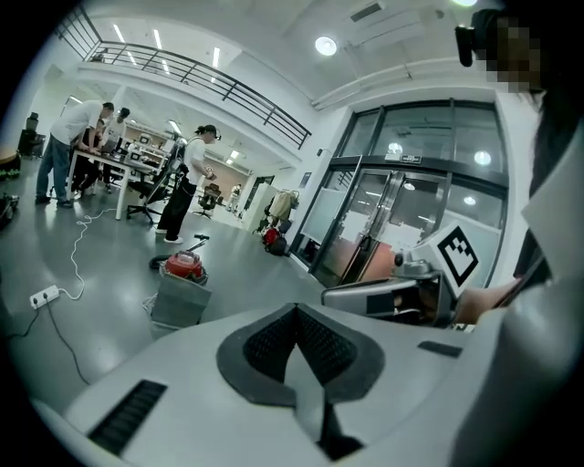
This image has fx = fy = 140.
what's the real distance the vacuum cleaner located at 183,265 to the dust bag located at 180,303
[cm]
22 centimeters
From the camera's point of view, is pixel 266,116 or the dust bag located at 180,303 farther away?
Pixel 266,116
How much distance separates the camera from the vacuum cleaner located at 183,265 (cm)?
67 centimeters
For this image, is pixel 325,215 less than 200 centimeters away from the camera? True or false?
False
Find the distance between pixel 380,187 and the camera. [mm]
2137 millimeters
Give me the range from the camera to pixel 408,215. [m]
1.71 meters
